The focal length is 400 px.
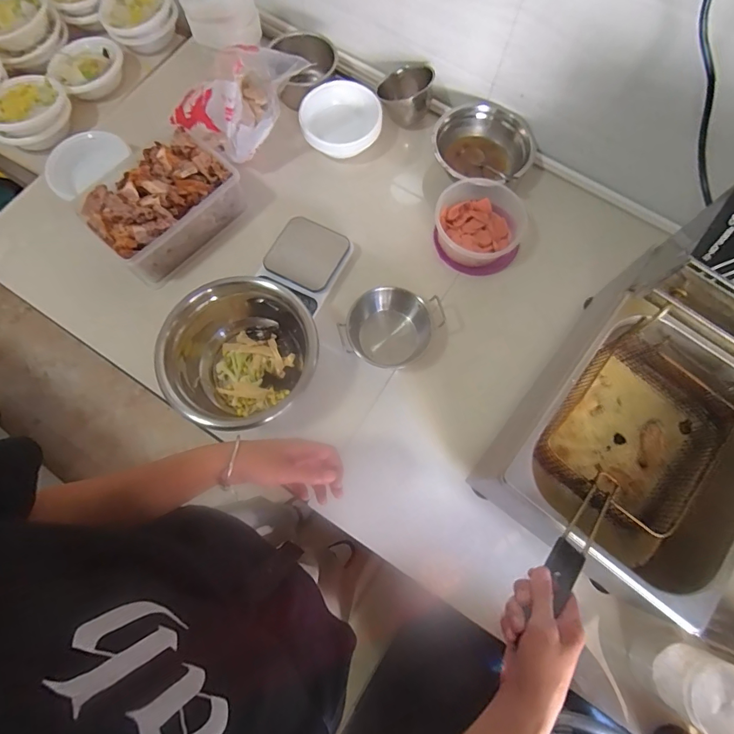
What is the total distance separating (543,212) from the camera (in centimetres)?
77.6

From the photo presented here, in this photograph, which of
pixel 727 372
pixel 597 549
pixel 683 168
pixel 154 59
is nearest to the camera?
pixel 597 549

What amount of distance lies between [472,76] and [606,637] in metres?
0.99

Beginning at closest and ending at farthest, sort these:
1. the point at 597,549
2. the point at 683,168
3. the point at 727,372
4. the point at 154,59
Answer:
the point at 597,549 < the point at 727,372 < the point at 683,168 < the point at 154,59

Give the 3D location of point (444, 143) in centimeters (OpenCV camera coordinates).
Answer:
(15.7, -45.0, 81.2)

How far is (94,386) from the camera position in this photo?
1442 mm

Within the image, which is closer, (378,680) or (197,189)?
(378,680)

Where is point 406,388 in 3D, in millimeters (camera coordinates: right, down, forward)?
(67, 36, 678)

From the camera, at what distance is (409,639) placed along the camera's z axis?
0.59 meters

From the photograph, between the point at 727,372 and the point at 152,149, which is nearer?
the point at 727,372

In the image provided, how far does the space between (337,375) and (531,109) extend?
0.59 m

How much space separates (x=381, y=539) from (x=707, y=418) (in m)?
0.50

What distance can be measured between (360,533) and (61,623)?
43.7 centimetres

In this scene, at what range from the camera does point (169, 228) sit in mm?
656

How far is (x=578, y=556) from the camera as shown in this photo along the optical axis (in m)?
0.44

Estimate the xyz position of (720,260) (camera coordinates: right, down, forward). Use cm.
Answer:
(40.6, -12.2, 46.3)

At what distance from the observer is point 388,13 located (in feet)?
2.48

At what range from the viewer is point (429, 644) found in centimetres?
57.7

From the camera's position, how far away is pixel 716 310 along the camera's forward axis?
494 millimetres

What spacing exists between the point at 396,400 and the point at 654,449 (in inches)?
14.81

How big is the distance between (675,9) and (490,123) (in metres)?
0.30

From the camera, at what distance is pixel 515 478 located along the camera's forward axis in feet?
1.58

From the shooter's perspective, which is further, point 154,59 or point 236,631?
point 154,59
